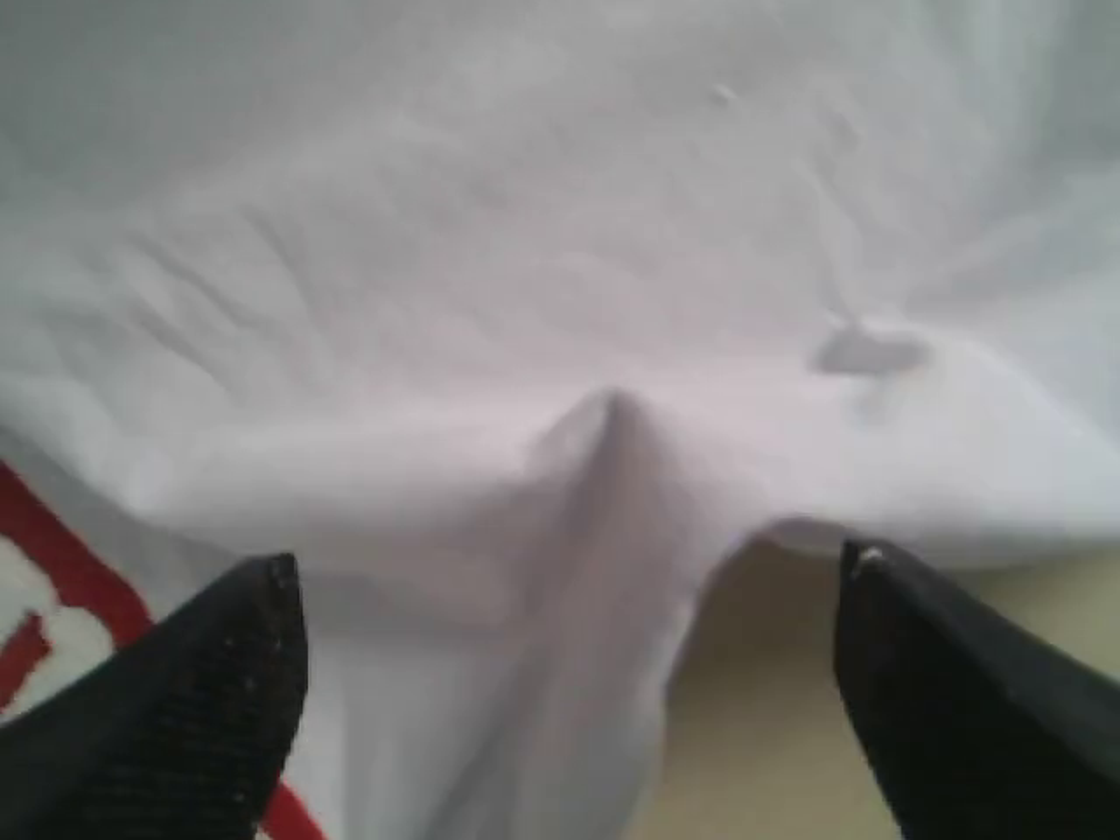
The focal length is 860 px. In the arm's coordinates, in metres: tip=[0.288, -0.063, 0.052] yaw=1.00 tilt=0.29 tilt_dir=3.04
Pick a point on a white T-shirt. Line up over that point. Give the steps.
White T-shirt: pixel (527, 230)
Going straight down, the gripper lands at: (606, 496)
Offset right in the picture ≈ -0.018 m
Offset up in the picture ≈ 0.057 m
Picture right, in the arm's axes = (cos(yaw), sin(yaw)) = (cos(1.00), sin(1.00)) = (0.540, 0.841)
Picture up, in the arm's axes = (-sin(yaw), cos(yaw)) = (-0.841, 0.540)
Move = offset right × picture right + offset up × picture up = -0.018 × (0.540, 0.841) + 0.057 × (-0.841, 0.540) = (-0.058, 0.016) m
Target = tip + move = (0.288, -0.063) + (-0.058, 0.016) = (0.230, -0.047) m
Length of the move = √((-0.058)² + 0.016²) = 0.060 m
Lined up already (within 0.02 m)? 0.060 ≥ 0.02, so no
